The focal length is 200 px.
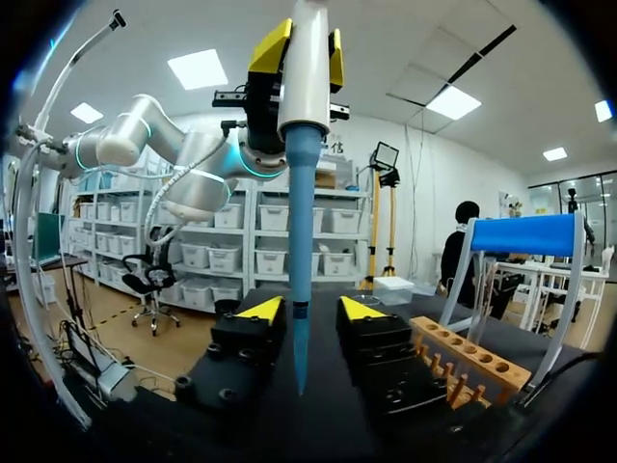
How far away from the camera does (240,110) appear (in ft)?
7.80

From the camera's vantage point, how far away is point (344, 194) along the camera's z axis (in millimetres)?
1933

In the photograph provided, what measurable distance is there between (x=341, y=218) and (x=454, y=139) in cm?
274.8

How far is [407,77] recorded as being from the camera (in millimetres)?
1613

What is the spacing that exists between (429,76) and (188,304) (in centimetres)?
355.0

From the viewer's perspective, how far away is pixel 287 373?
0.26 meters

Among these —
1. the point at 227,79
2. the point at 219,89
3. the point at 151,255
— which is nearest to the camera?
the point at 151,255

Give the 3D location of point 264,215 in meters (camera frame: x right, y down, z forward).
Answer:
(-0.446, -0.091, 1.858)

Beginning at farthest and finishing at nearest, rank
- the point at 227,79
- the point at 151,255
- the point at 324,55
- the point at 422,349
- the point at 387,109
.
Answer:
the point at 387,109 > the point at 227,79 > the point at 151,255 > the point at 422,349 > the point at 324,55

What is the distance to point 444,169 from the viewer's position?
2.69m

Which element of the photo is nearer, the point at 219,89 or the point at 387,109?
the point at 219,89

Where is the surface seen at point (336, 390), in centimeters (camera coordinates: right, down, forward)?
(3.5, 23.9, 22.2)

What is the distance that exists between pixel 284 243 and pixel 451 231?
8.262 ft

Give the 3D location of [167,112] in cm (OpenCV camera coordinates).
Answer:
(-222.4, -172.8, 215.5)

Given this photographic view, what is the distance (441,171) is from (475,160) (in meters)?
1.15

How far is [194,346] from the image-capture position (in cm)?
122.4

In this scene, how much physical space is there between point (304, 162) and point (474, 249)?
0.44 meters

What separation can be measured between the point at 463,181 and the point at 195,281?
165.04 inches

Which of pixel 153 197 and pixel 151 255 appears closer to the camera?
pixel 151 255

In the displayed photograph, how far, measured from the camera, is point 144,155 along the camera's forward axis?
7.040 ft

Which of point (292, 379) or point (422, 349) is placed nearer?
point (422, 349)

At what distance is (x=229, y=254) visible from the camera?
1.75m

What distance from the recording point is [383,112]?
2.40 m
